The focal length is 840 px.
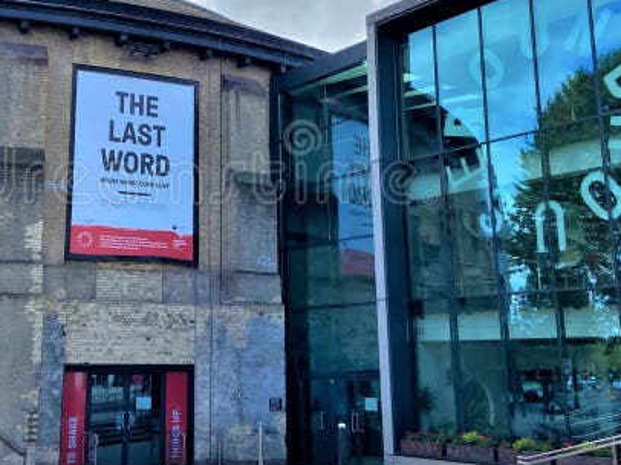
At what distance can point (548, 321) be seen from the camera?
16341 mm

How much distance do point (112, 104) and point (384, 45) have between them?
6.69 m

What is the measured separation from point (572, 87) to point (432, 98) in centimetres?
340

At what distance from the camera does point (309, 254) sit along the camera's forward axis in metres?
21.8

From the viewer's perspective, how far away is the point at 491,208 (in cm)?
1745

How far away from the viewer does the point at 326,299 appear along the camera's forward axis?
69.7ft

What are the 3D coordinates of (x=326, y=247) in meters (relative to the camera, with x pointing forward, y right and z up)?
(21.38, 0.38, -0.35)

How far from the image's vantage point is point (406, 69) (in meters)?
19.8

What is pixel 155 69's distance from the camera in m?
20.6

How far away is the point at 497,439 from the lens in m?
16.8

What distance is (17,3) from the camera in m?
18.6

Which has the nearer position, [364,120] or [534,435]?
[534,435]

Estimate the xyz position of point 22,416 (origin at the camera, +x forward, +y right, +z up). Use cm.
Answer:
(1710, -597, -383)

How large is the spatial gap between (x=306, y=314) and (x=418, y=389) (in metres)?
4.01

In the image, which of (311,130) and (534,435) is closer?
(534,435)

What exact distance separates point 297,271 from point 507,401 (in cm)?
704

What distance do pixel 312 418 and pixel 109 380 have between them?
529 centimetres

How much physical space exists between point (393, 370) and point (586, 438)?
14.1ft

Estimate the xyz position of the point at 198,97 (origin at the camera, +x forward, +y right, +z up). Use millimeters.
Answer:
(21103, -2876, 3469)

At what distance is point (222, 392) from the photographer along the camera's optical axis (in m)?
20.2

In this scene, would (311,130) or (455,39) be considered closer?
(455,39)
